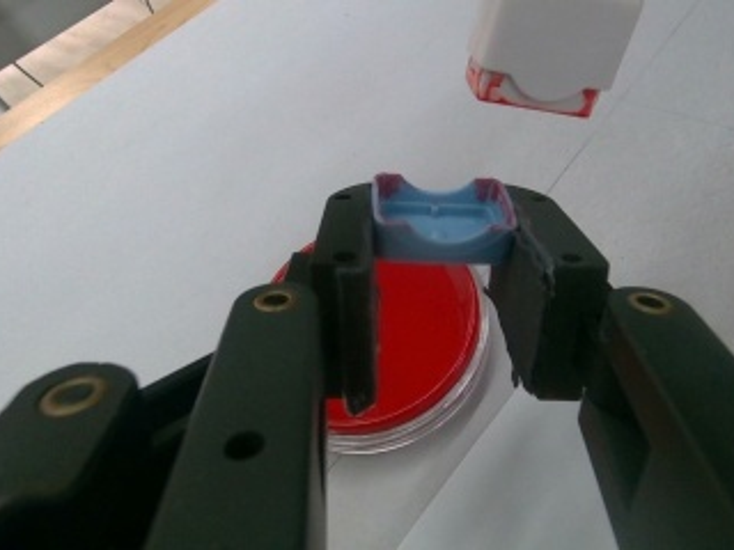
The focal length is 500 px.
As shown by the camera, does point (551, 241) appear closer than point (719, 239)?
Yes

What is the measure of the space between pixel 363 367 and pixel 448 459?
74 millimetres

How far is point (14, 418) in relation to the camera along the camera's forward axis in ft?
0.184

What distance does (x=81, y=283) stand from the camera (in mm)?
227

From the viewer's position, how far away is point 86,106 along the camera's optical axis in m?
0.320

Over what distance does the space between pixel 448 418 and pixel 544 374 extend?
0.067 metres

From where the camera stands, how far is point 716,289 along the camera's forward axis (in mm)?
149

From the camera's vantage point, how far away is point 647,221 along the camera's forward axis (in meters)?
0.170

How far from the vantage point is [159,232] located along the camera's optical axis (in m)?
0.234

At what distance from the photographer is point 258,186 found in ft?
0.769

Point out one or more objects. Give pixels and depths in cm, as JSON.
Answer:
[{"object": "white table", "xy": [147, 173], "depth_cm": 26.4}, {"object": "red-and-white underside", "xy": [565, 101], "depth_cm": 8.8}, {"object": "round red dish", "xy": [409, 333], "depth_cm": 15.5}]

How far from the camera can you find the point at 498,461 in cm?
13.8

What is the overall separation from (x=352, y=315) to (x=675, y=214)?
0.145 meters

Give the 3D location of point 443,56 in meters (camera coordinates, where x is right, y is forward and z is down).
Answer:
(0.041, 0.258, -0.115)

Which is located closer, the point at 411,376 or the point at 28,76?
the point at 411,376

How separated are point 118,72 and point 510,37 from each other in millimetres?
331

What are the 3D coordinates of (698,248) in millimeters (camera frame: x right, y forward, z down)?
(111, 158, -9)

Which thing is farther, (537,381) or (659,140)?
(659,140)
